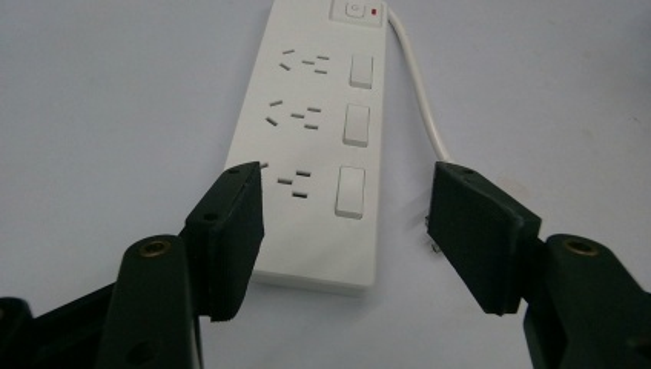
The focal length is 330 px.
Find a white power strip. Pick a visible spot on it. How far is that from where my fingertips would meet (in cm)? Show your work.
Where the fingertips would meet: pixel (354, 206), depth: about 11.4 cm
White power strip: pixel (307, 131), depth: about 19.2 cm
Forward = object depth - fingertip depth = 19.2 - 11.4 = 7.8 cm
Right of the fingertips: about -2.0 cm
Down from the fingertips: about -3.8 cm
Straight-line distance = sqrt(forward^2 + right^2 + down^2) = sqrt(7.8^2 + (-2.0)^2 + (-3.8)^2) = 8.9 cm
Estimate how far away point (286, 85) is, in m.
0.206
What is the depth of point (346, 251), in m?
0.164
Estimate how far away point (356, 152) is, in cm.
18.9
